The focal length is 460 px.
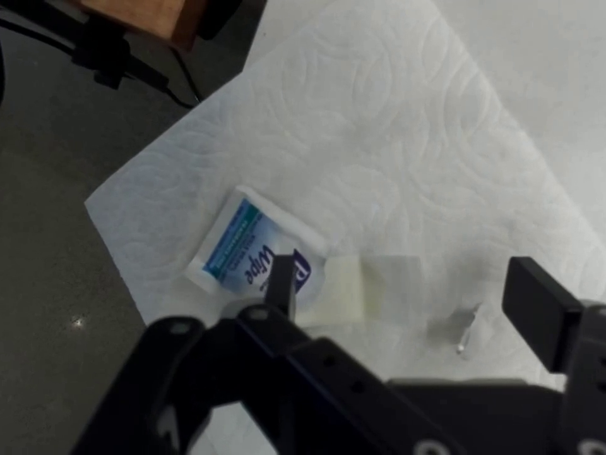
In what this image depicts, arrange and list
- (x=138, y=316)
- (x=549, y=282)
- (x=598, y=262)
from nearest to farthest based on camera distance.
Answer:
(x=549, y=282)
(x=598, y=262)
(x=138, y=316)

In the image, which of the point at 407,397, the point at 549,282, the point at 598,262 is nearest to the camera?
the point at 407,397

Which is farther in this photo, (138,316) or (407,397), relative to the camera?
(138,316)

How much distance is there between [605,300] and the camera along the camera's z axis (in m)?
0.170

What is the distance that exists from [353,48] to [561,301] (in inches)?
4.84

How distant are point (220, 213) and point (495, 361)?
12.7 cm

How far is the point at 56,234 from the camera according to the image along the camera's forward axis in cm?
130.9

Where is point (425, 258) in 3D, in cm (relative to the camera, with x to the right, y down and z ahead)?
(4.9, 1.2, 18.4)

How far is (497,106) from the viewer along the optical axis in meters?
0.176

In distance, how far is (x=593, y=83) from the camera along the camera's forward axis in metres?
0.169

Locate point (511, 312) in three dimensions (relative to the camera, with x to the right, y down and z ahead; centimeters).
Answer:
(7.1, 2.9, 15.6)

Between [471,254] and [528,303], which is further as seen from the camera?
[471,254]

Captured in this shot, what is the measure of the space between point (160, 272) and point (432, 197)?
0.124 meters

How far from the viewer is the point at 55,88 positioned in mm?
1285

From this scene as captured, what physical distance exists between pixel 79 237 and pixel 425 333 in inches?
51.01

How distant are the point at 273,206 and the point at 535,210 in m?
0.103

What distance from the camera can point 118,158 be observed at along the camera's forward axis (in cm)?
126.1

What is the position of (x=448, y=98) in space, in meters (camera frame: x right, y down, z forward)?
(0.057, -0.050, 0.180)

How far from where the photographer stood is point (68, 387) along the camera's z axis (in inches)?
52.22

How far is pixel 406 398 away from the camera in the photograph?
0.087 m

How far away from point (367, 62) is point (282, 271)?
0.316 ft

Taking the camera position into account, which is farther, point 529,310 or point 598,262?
point 598,262

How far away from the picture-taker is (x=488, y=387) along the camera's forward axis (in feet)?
0.309
